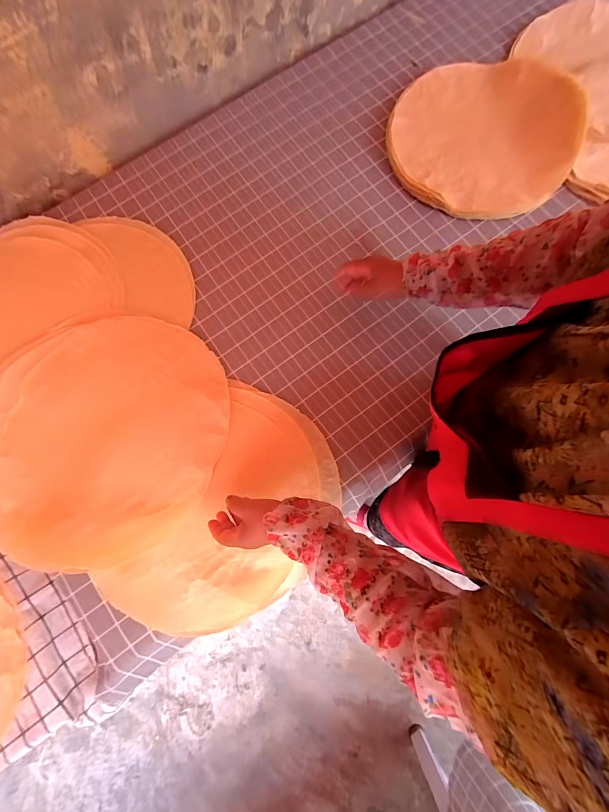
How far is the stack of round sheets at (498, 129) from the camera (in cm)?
63.8
